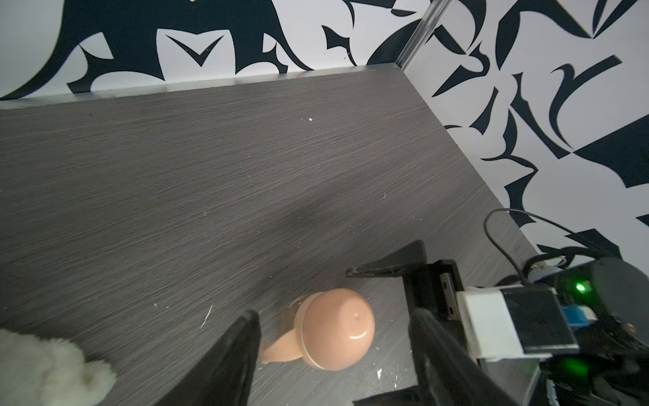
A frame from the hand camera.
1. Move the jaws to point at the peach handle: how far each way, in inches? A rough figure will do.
left 2, then down 5
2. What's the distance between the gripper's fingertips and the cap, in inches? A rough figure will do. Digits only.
4
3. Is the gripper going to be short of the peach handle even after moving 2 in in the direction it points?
Yes
